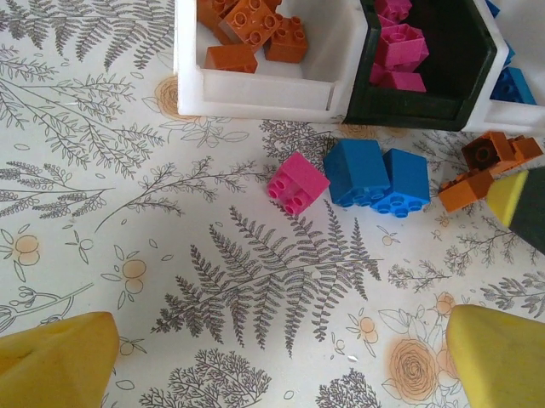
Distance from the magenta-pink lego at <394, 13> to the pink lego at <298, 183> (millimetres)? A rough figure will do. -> approx 233 mm
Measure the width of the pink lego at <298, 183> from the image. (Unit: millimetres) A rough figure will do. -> Maybe 31 mm.
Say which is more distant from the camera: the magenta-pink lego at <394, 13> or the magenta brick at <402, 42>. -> Farther: the magenta-pink lego
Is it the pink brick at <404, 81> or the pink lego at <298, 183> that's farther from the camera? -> It's the pink brick.
